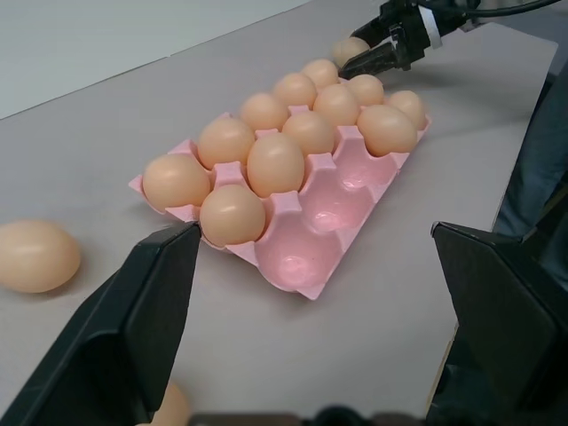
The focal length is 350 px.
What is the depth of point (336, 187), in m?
0.24
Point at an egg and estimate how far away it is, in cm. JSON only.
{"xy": [40, 255], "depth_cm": 17.5}
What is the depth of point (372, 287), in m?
0.21
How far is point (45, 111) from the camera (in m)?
0.29
